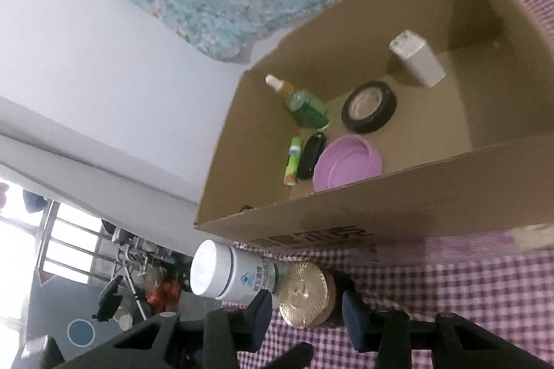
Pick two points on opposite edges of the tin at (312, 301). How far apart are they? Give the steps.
Real span ≈ 4.7 cm
Opposite edges: (304, 327), (323, 268)
Span in the image = √((323 − 304)² + (327 − 268)²) = 62 px
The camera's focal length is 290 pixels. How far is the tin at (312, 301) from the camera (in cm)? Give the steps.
Distance from the camera = focal length × real span / span in the image = 290 × 4.7 / 62 = 22.0 cm
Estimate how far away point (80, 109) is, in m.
0.581
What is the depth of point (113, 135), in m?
0.663
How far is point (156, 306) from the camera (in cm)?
153.3
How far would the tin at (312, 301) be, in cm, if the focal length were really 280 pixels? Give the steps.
Distance from the camera = focal length × real span / span in the image = 280 × 4.7 / 62 = 21.2 cm
